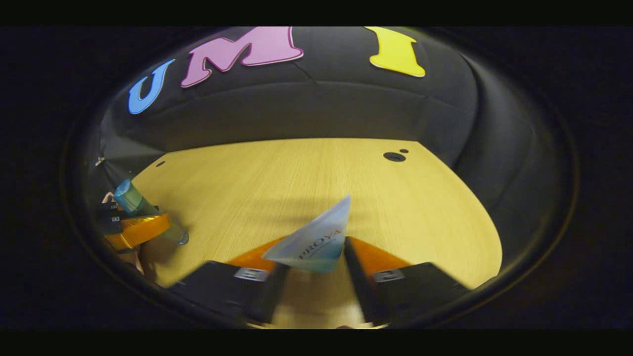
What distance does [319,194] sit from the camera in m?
0.229

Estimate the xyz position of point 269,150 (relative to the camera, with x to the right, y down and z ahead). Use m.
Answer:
(-0.126, -0.120, 0.375)

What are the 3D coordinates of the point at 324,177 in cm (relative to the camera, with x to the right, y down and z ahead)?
(1.3, -2.4, 26.5)

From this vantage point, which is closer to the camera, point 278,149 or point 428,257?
point 428,257

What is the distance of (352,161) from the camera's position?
0.312 metres

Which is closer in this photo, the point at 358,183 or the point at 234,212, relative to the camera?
the point at 234,212

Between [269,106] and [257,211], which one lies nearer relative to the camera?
[257,211]

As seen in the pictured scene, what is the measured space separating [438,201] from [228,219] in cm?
35.8

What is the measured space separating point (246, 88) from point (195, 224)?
405mm

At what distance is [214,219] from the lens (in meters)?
0.182

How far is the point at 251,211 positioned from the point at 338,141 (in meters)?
0.332

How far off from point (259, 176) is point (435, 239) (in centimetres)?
32.7

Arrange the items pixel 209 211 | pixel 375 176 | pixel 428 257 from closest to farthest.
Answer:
pixel 428 257 < pixel 209 211 < pixel 375 176

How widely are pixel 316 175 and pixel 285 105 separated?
267 mm

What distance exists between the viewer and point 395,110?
1.104 feet

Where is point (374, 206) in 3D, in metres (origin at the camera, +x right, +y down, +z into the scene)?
(0.081, 0.027, 0.201)

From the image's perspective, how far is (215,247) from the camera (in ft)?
0.473

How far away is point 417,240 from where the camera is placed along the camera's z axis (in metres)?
0.150

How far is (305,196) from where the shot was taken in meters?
0.225

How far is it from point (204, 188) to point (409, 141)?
62.8 centimetres

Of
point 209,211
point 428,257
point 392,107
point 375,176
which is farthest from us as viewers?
point 392,107

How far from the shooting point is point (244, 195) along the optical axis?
228mm

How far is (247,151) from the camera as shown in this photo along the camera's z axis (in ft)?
1.248
